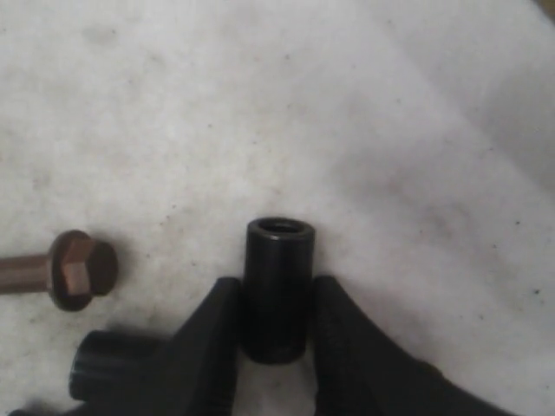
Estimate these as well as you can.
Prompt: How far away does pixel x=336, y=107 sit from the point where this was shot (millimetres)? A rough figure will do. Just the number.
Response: 110

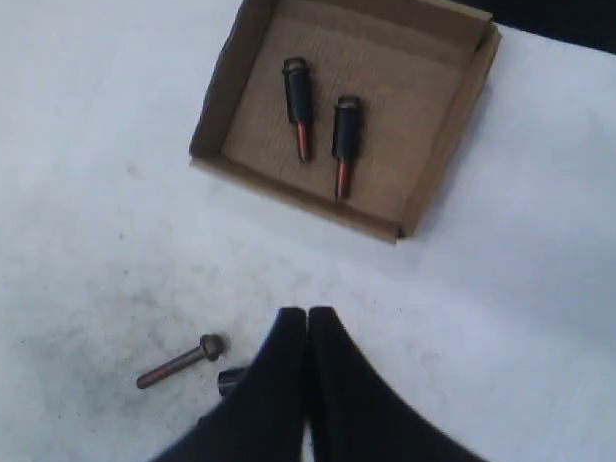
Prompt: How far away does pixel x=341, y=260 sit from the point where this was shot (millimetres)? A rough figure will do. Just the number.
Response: 362

